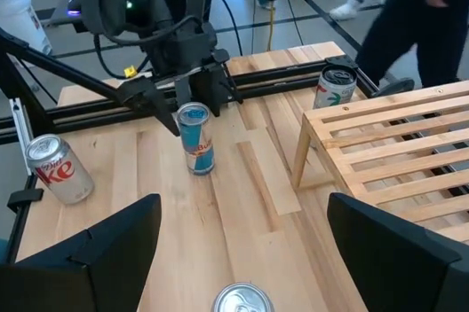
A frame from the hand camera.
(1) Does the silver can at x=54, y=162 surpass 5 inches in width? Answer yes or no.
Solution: No.
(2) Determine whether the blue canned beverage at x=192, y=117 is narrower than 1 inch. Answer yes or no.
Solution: No.
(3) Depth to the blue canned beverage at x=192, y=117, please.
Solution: Close to 17.6 inches.
